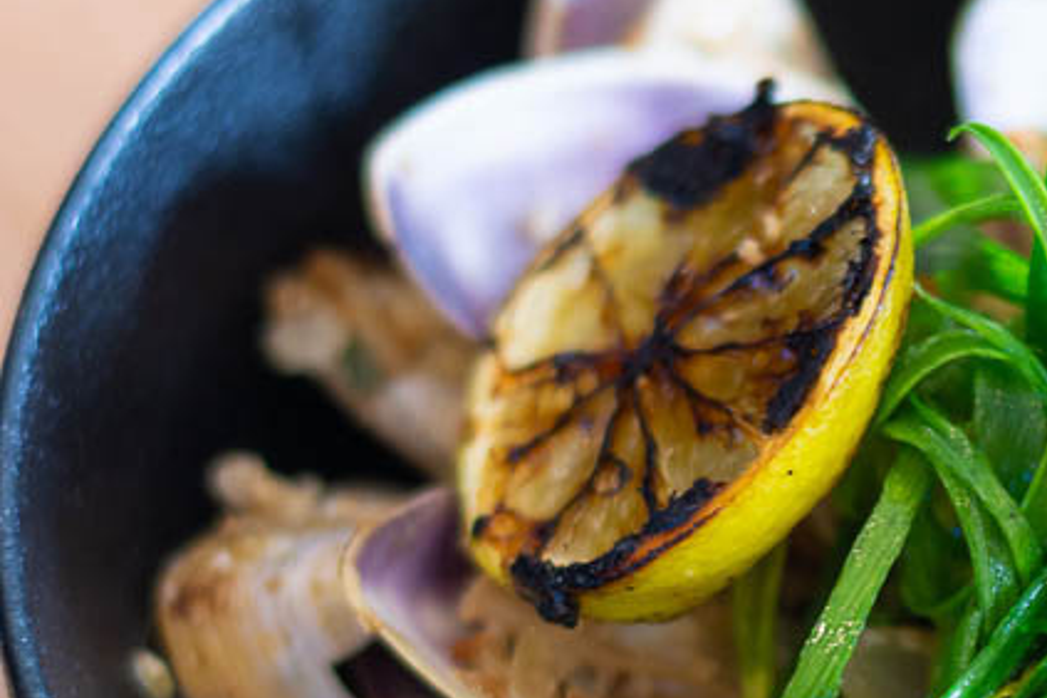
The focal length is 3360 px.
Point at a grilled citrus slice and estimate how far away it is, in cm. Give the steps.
Position in the image: (686, 365)
Opposite edges: (523, 592), (865, 122)
Size in pixels = √((865 − 523)² + (592 − 122)²) = 581 px
Actual size ≈ 5.3 cm
Distance = focal length × actual size / size in pixels = 3360 × 5.3 / 581 = 30.7 cm
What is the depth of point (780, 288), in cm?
30.2
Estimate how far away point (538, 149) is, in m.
0.347
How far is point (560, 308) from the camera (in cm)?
32.3
